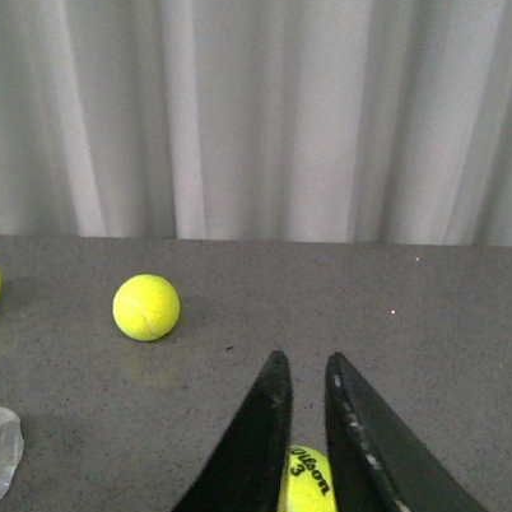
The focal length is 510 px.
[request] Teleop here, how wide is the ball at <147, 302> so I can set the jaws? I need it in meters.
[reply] approximately 0.065 metres
